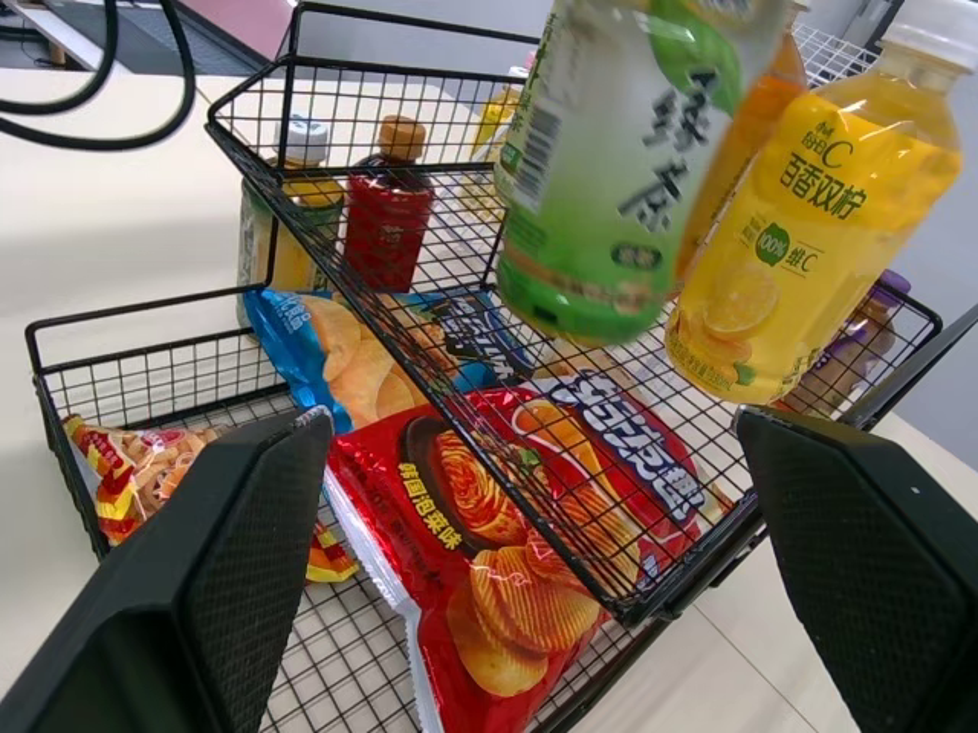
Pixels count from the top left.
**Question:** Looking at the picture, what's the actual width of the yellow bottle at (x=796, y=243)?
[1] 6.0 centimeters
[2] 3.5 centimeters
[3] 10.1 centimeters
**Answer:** 1

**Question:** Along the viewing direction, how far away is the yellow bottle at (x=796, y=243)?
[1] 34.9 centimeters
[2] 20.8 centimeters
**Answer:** 2

